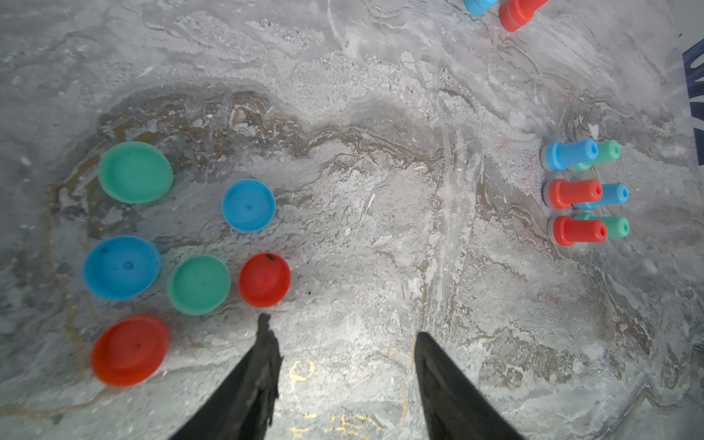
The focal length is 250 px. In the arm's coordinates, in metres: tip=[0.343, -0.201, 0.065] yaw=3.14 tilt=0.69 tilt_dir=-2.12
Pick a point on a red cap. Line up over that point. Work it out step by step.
Red cap: pixel (264, 279)
Spot straight below the gripper: (310, 309)
Offset right in the picture ≈ -0.026 m
Offset up in the picture ≈ 0.019 m
Picture right, in the arm's axes = (cos(yaw), sin(yaw)) = (cos(3.14), sin(3.14)) = (-1.000, 0.002)
Picture up, in the arm's axes = (-sin(yaw), cos(yaw)) = (-0.002, -1.000)
Move = offset right × picture right + offset up × picture up = -0.026 × (-1.000, 0.002) + 0.019 × (-0.002, -1.000) = (0.026, -0.019) m
Goal = tip + move = (0.343, -0.201) + (0.026, -0.019) = (0.369, -0.220) m
Length of the move = √(0.026² + (-0.019)²) = 0.032 m
Lined up already (within 0.02 m)? 0.032 ≥ 0.02, so no
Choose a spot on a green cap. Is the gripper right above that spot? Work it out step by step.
Green cap: pixel (198, 285)
Spot straight below the gripper: (310, 309)
Offset right in the picture ≈ -0.057 m
Offset up in the picture ≈ 0.018 m
Picture right, in the arm's axes = (cos(yaw), sin(yaw)) = (cos(3.14), sin(3.14)) = (-1.000, 0.002)
Picture up, in the arm's axes = (-sin(yaw), cos(yaw)) = (-0.002, -1.000)
Move = offset right × picture right + offset up × picture up = -0.057 × (-1.000, 0.002) + 0.018 × (-0.002, -1.000) = (0.057, -0.018) m
Goal = tip + move = (0.343, -0.201) + (0.057, -0.018) = (0.400, -0.219) m
Length of the move = √(0.057² + (-0.018)²) = 0.060 m
Lined up (within 0.02 m)? 0.060 ≥ 0.02, so no
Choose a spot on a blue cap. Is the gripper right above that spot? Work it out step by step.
Blue cap: pixel (248, 206)
Spot straight below the gripper: (310, 309)
Offset right in the picture ≈ -0.036 m
Offset up in the picture ≈ 0.055 m
Picture right, in the arm's axes = (cos(yaw), sin(yaw)) = (cos(3.14), sin(3.14)) = (-1.000, 0.002)
Picture up, in the arm's axes = (-sin(yaw), cos(yaw)) = (-0.002, -1.000)
Move = offset right × picture right + offset up × picture up = -0.036 × (-1.000, 0.002) + 0.055 × (-0.002, -1.000) = (0.036, -0.055) m
Goal = tip + move = (0.343, -0.201) + (0.036, -0.055) = (0.379, -0.256) m
Length of the move = √(0.036² + (-0.055)²) = 0.066 m
Lined up (within 0.02 m)? 0.066 ≥ 0.02, so no
